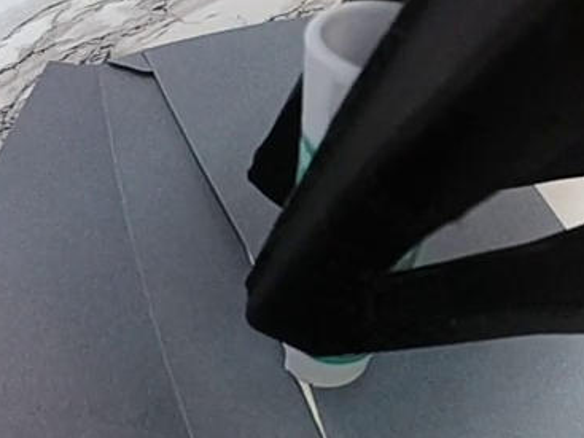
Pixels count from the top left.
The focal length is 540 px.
the spot at <209, 397> z-depth - 4.2 inches
camera depth of the spot at <522, 152> - 1.4 inches
depth at the spot at <150, 2> - 7.7 inches
nearer of the spot at <21, 27> and the spot at <568, 375> - The spot at <568, 375>
camera range to the spot at <107, 341> - 4.4 inches
distance from camera to the spot at <75, 355> - 4.4 inches
the spot at <21, 27> → the spot at <209, 397> length - 6.4 inches
